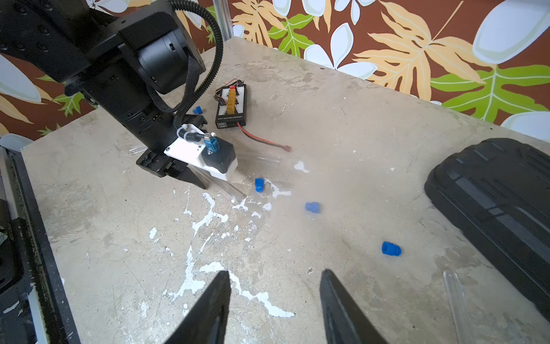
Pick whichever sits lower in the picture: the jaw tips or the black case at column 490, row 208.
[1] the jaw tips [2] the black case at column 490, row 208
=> 1
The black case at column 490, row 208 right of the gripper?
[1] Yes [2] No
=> 1
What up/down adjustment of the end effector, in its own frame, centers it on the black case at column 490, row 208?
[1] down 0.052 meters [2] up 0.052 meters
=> 1
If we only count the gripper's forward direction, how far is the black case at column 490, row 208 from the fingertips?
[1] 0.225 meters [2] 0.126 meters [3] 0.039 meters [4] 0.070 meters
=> 2
